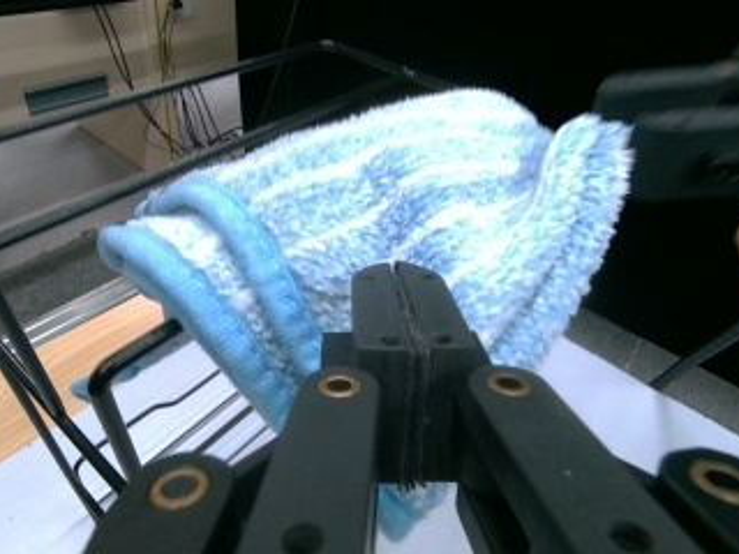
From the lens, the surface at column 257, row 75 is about one hundred thirty-four centimetres away.
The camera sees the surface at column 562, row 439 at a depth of six centimetres.
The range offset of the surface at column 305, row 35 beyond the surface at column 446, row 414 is one hundred nineteen centimetres.
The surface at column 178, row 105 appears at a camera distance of one hundred fifty-four centimetres.
